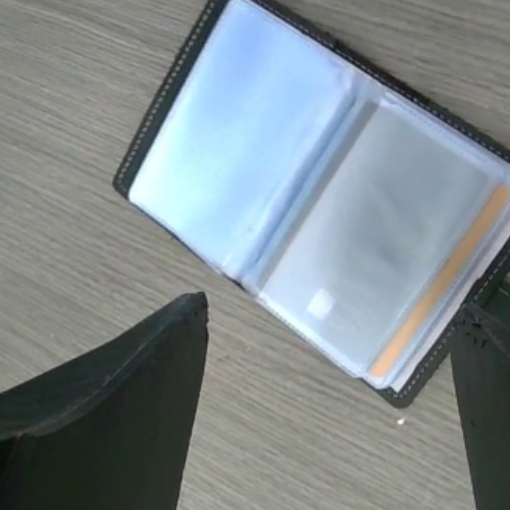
- What's the horizontal offset of the orange strip at (x=488, y=214) from the tool tip in this view in inches? A rough figure will do. Positive means right.
= 2
- How far would the fingers have to move in a straight line to touch the card holder at (x=312, y=178) in inches? A rough figure will do.
= 4
- distance from camera to the orange strip at (x=488, y=214) in inches? A rough figure will do.
= 8
